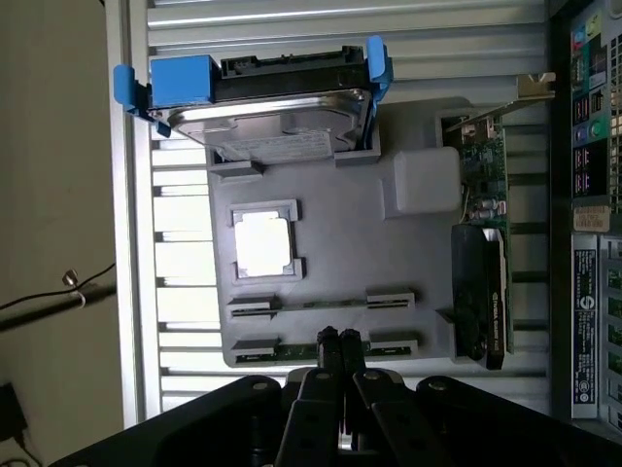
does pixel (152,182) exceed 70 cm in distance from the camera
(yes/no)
No.
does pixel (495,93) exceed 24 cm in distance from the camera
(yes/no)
Yes.
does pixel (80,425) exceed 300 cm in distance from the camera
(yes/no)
No.
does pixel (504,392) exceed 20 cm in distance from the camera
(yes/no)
Yes.
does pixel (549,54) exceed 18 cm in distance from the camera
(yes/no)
Yes.
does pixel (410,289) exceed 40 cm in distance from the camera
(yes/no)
No.
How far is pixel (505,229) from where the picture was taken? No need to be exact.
23 cm.
